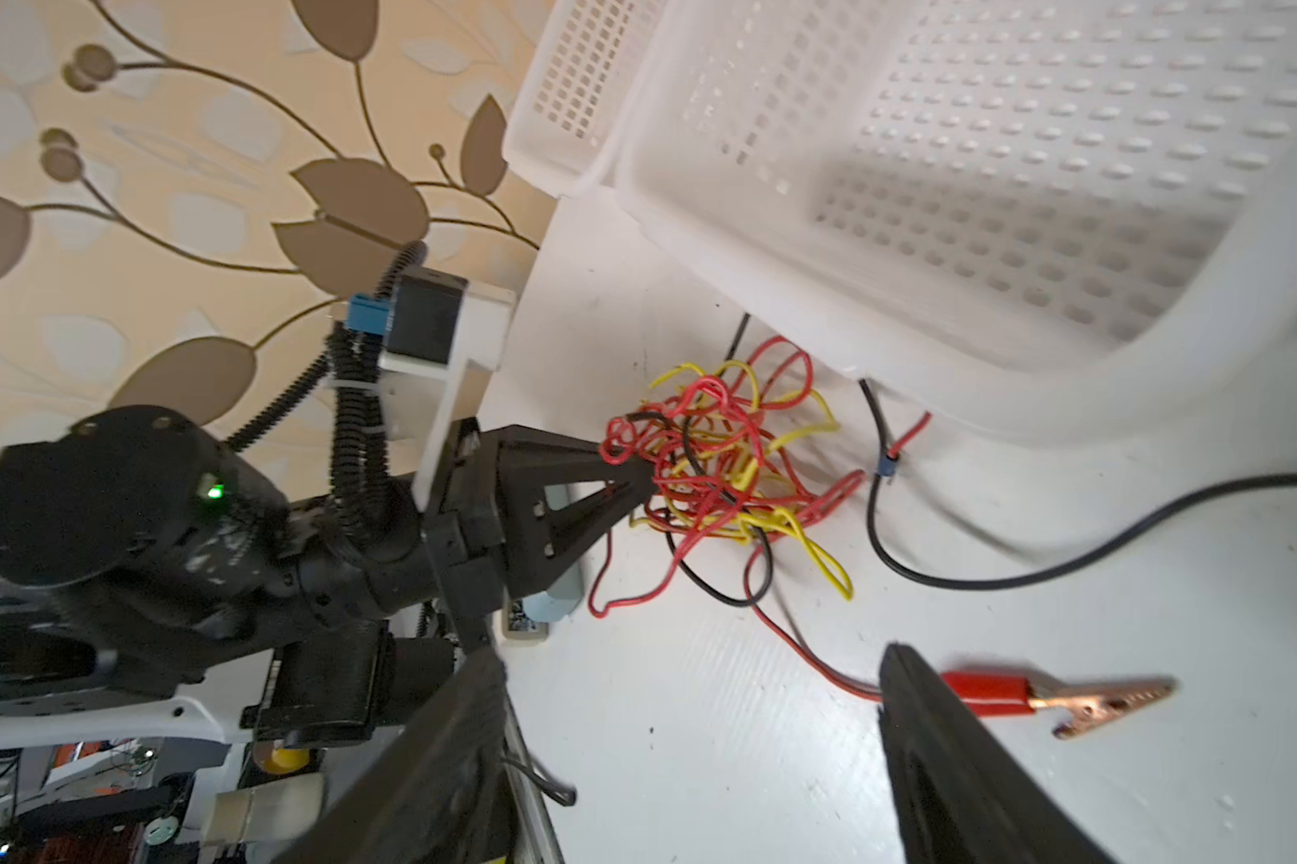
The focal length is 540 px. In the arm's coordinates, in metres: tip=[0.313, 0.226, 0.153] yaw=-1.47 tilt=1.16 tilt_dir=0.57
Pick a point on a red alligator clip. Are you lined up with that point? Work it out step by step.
Red alligator clip: pixel (1069, 699)
Spot straight below the gripper: (993, 675)
Gap right in the image ≈ 0.019 m
Gap up in the image ≈ -0.006 m
Image right, in the arm's axes = (cos(yaw), sin(yaw)) = (cos(-1.47), sin(-1.47)) = (0.101, -0.995)
Image up, in the arm's axes = (-sin(yaw), cos(yaw)) = (0.995, 0.101)
Move = gap right × image right + gap up × image up = 0.019 × (0.101, -0.995) + (-0.006) × (0.995, 0.101) = (-0.004, -0.020) m
New position = tip + move = (0.313, 0.226) + (-0.004, -0.020) = (0.309, 0.206) m
Distance to move = √((-0.004)² + (-0.020)²) = 0.02040 m
Lined up (within 0.02 m)? 0.02040 ≥ 0.02, so no
